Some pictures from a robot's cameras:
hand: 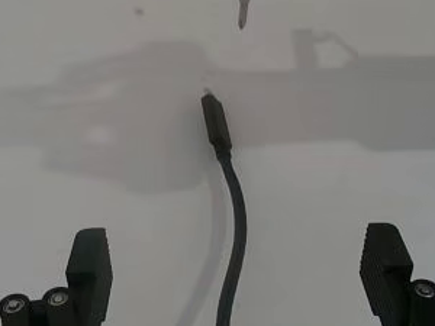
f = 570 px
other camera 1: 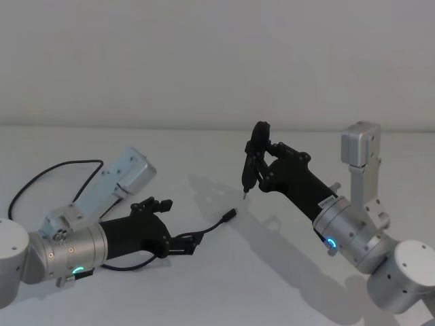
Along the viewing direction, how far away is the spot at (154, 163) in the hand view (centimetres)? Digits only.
28.5
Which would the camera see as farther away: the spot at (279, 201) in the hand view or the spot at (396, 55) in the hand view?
spot at (396, 55) in the hand view
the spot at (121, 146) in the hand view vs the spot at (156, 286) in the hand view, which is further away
spot at (121, 146) in the hand view
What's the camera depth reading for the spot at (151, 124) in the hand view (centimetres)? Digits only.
30.1
